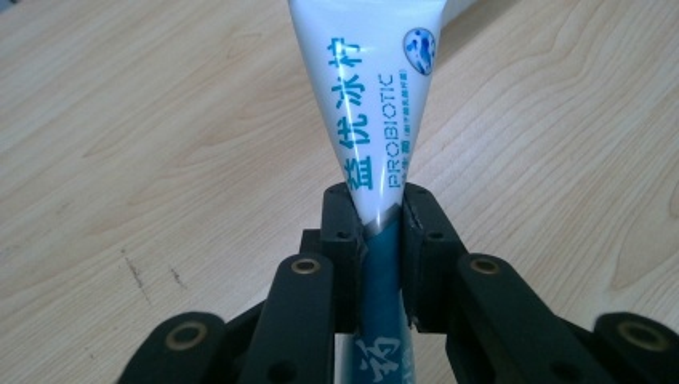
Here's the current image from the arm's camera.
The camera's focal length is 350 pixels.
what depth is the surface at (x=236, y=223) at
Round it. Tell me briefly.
22 centimetres from the camera.
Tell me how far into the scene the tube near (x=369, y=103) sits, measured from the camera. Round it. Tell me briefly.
Estimated at 9 centimetres.
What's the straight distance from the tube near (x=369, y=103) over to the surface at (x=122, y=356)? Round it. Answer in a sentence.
They're about 21 centimetres apart.
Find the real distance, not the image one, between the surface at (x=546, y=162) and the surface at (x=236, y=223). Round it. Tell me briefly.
~20 centimetres
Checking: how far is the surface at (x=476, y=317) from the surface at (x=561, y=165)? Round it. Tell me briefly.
About 19 centimetres, straight-line.
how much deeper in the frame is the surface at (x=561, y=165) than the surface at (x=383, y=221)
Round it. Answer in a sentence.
I'd say 12 centimetres.
